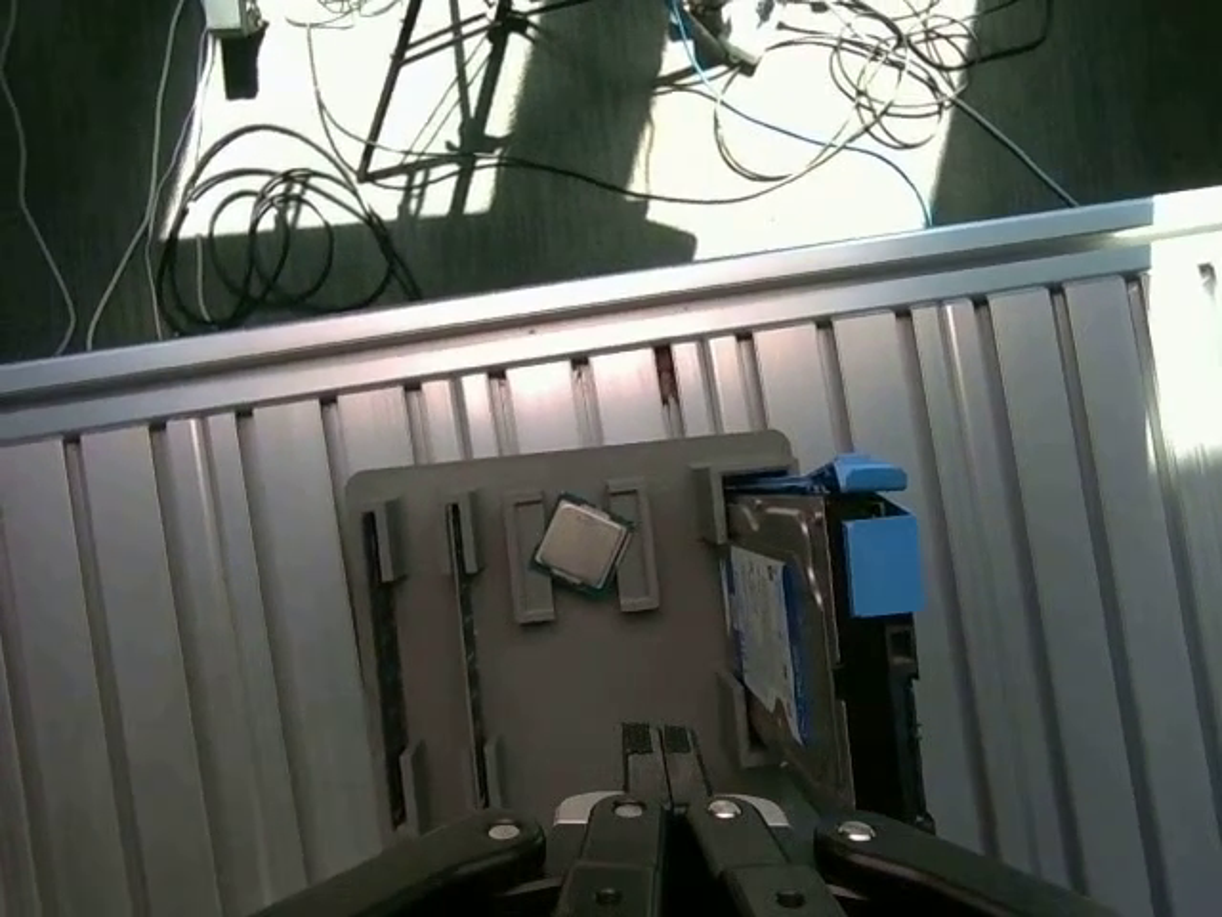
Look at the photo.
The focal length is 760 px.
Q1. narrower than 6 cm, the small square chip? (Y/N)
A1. Y

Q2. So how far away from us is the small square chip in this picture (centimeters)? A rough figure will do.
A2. 34 cm

